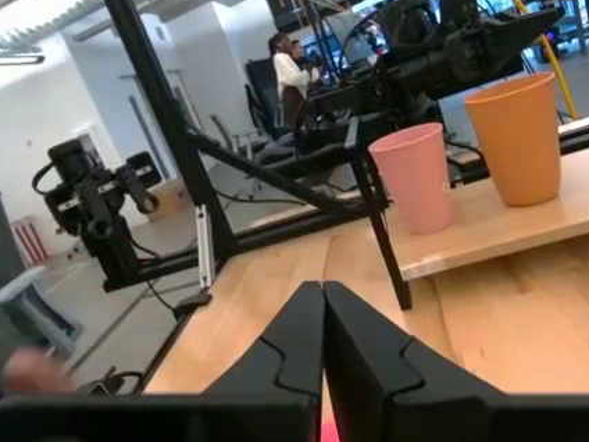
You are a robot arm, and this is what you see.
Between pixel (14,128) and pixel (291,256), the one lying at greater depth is pixel (14,128).
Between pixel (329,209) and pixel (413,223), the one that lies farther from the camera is pixel (329,209).
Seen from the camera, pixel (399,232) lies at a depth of fifty-four centimetres.
